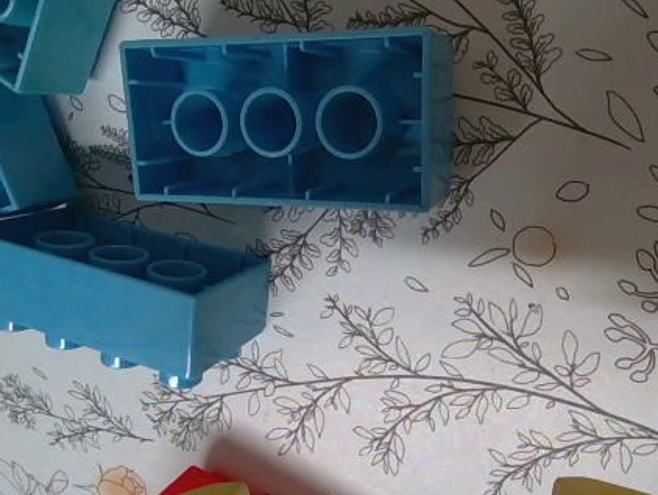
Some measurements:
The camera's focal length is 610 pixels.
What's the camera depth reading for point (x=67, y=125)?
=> Its depth is about 0.167 m.
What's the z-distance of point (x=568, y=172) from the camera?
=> It's about 0.120 m away.
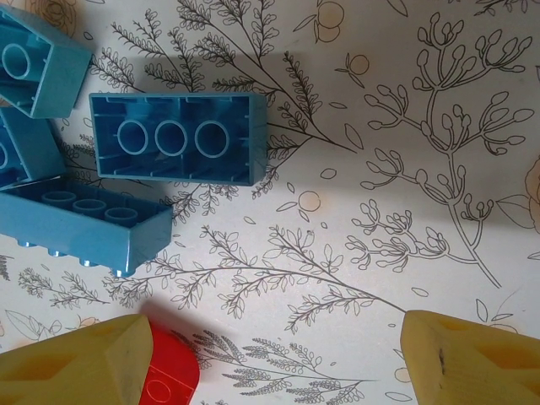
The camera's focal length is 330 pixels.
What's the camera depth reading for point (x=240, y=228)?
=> Its depth is about 0.147 m.
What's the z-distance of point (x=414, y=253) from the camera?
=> It's about 0.132 m away.
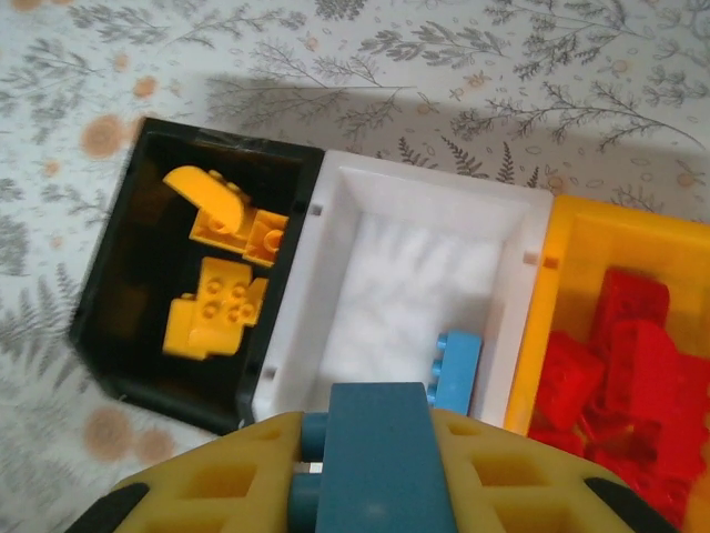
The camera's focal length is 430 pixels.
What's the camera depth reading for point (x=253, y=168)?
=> Its depth is about 0.268 m.
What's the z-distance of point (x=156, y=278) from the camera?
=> It's about 0.299 m away.
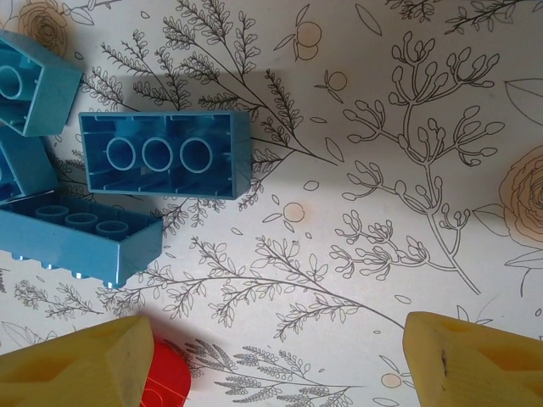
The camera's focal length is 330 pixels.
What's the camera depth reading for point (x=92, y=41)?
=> Its depth is about 0.144 m.
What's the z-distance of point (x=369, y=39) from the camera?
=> It's about 0.119 m away.
